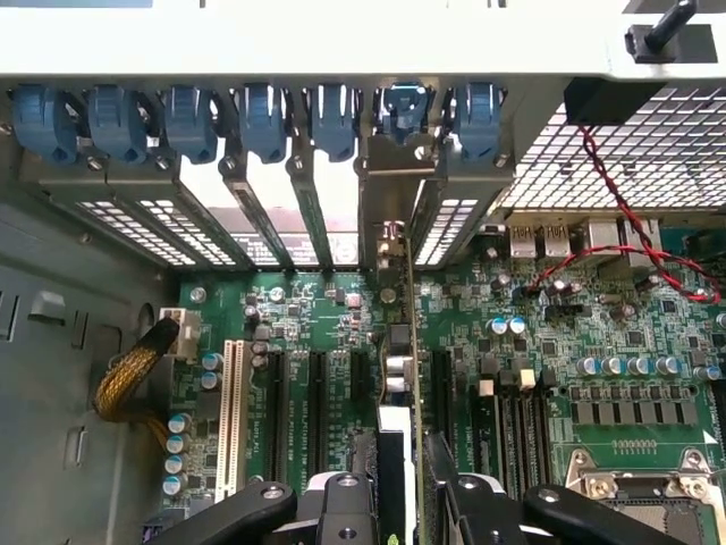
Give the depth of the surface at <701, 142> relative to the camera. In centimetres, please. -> About 15.3 centimetres from the camera.
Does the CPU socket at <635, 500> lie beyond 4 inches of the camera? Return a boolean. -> True
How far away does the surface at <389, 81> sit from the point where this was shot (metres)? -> 0.119 metres.
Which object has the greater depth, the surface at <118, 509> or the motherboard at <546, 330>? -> The more distant is the motherboard at <546, 330>.
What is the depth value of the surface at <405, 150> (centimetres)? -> Looks like 13.4 centimetres.
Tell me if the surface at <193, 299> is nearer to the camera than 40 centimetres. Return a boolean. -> True
